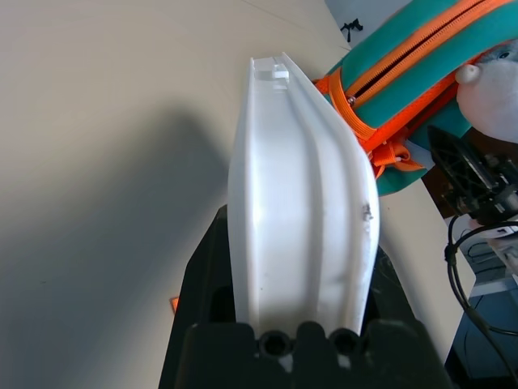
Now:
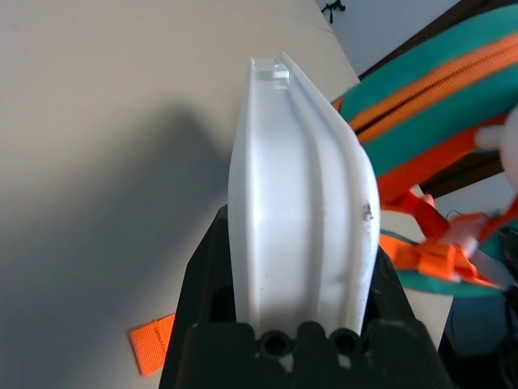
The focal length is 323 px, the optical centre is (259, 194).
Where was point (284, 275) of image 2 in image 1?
moved
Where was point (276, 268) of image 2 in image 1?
moved
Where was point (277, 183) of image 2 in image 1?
moved
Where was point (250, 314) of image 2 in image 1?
on the gripper
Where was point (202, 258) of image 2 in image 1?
on the gripper
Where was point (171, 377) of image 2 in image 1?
on the gripper
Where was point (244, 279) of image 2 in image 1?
on the gripper
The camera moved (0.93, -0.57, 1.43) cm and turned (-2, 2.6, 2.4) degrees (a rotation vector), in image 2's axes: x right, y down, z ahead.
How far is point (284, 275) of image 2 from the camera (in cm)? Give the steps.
Same point in image 1: it moved, so can't triangulate
Depth ≈ 7.0 cm
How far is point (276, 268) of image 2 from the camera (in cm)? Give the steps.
Same point in image 1: it moved, so can't triangulate
Depth ≈ 7.0 cm
